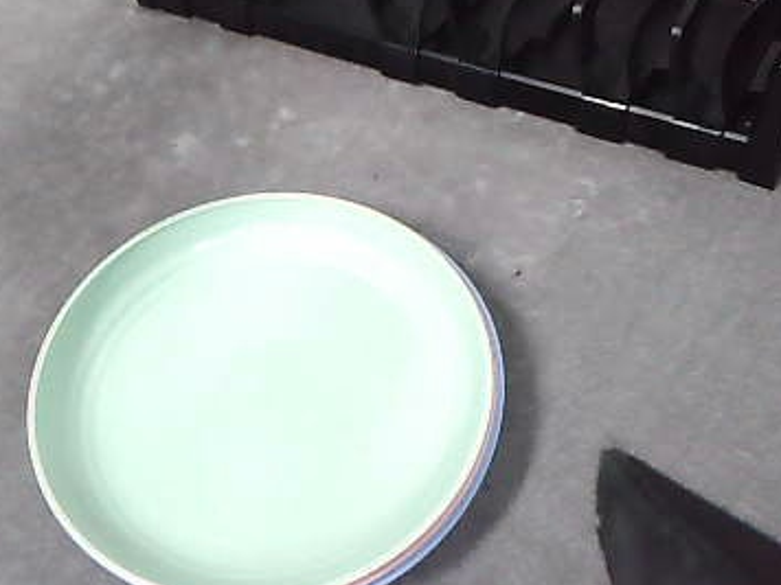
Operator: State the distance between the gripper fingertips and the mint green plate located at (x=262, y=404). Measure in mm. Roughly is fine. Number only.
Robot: 331
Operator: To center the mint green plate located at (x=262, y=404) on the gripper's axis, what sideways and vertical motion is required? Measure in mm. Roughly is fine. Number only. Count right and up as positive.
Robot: [-10, -158]
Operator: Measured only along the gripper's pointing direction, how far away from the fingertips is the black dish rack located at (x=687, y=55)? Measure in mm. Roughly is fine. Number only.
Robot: 342
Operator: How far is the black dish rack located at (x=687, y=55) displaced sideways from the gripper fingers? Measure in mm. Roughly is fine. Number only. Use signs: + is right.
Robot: +181
